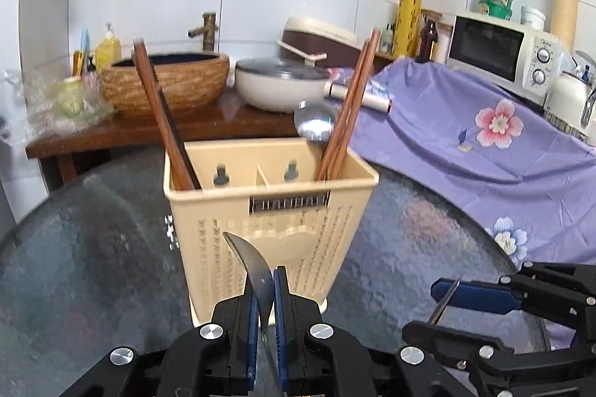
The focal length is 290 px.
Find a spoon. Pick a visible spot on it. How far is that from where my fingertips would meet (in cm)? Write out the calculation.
Where the fingertips would meet: at (267, 275), depth ≈ 13.1 cm
Spoon: at (314, 119), depth ≈ 24.2 cm
Ahead = object depth - fingertip depth = 24.2 - 13.1 = 11.1 cm
Right of the fingertips ≈ 4.0 cm
Down from the fingertips ≈ -10.4 cm
Total distance = √(ahead² + right² + down²) = √(11.1² + 4.0² + (-10.4)²) = 15.7 cm
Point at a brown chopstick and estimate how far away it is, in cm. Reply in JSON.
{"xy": [182, 181], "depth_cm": 19.8}
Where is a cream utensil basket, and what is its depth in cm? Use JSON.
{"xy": [301, 222], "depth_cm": 19.3}
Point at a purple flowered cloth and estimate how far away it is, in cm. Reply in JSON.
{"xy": [441, 142], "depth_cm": 72.2}
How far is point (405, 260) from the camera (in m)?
0.348
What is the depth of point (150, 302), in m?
0.267
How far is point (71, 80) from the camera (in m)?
0.770
